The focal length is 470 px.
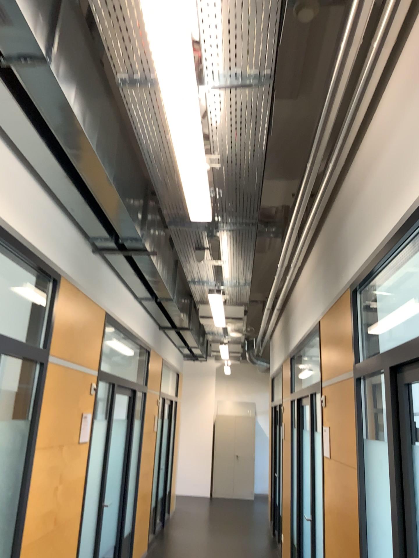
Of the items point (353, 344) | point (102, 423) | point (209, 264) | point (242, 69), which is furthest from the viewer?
point (209, 264)

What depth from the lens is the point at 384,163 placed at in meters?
2.25

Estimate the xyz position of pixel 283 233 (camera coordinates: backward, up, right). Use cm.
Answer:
(-418, 36, 67)

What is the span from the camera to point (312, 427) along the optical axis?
4000 mm

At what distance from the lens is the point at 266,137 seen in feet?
8.98

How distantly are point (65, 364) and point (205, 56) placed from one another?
2.14 meters

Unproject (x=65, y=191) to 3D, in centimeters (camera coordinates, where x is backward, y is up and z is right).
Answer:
(-277, 48, -85)

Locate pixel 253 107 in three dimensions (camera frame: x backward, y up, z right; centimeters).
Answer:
(-226, 81, 22)

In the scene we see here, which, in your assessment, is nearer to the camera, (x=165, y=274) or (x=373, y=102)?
(x=373, y=102)

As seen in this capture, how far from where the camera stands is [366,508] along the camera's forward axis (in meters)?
2.35

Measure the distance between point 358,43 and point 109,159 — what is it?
1.38m

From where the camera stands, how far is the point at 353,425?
103 inches

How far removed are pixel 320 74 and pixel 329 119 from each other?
3.08 ft

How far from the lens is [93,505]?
3830 mm

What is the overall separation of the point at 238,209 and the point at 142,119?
1060 millimetres

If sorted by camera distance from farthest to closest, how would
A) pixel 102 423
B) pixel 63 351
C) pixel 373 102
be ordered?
pixel 102 423 → pixel 63 351 → pixel 373 102

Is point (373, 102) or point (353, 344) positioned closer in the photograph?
point (373, 102)

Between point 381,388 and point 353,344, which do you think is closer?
point 381,388

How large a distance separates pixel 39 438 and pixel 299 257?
9.25 ft

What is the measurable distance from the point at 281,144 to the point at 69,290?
1.90 metres

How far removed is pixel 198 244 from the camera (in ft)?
13.1

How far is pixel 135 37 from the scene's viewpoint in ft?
6.08

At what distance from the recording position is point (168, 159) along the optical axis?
2637 millimetres
